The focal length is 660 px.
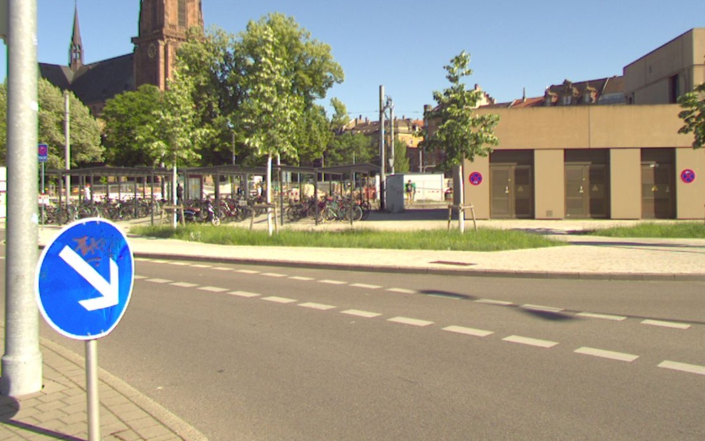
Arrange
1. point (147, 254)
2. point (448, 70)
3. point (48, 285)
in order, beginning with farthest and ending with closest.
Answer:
point (448, 70)
point (147, 254)
point (48, 285)

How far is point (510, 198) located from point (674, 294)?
18683mm

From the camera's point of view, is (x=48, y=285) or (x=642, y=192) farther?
(x=642, y=192)

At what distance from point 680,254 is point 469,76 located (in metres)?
8.69

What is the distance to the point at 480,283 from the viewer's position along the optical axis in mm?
10896

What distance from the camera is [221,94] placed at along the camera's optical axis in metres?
73.5

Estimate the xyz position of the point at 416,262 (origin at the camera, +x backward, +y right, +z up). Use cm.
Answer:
(-1314, 125, -78)

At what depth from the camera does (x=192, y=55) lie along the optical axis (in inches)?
2883

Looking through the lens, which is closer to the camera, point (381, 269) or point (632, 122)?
point (381, 269)

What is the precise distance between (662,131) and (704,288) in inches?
734

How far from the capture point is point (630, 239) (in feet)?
63.4

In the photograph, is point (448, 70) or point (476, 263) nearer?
point (476, 263)

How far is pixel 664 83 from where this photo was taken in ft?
95.8

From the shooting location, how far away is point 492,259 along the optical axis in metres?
13.9

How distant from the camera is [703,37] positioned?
85.9ft

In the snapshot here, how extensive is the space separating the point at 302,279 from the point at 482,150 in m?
11.5

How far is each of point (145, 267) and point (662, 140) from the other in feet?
71.5

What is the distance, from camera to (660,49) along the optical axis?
97.3 feet

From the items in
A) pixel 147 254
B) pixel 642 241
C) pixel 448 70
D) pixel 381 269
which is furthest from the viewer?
pixel 448 70

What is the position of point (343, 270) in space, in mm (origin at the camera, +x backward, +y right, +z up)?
(-12210, -163, -889)

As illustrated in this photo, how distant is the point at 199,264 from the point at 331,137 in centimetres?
6352

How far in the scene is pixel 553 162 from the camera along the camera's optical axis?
2706 centimetres

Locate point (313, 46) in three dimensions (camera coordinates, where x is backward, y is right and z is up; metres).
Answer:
(-74.10, -4.48, 19.43)
